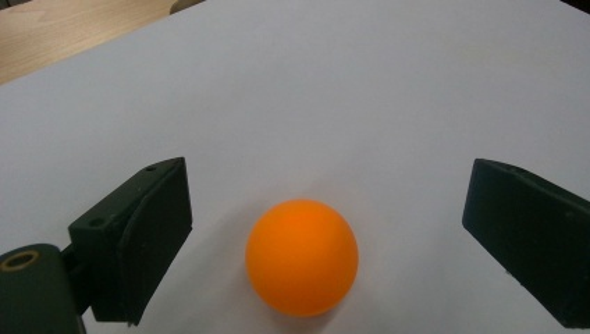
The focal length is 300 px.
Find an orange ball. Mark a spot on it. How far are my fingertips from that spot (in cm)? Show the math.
Where the fingertips would meet: pixel (322, 184), depth ≈ 11.2 cm
Orange ball: pixel (301, 256), depth ≈ 9.6 cm
Forward = object depth - fingertip depth = 9.6 - 11.2 = -1.6 cm
Right of the fingertips ≈ -0.8 cm
Down from the fingertips ≈ 2.2 cm
Straight-line distance = √(forward² + right² + down²) = √((-1.6)² + (-0.8)² + 2.2²) = 2.8 cm
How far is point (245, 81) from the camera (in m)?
0.18
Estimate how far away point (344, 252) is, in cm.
10.1
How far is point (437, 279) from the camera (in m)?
0.13
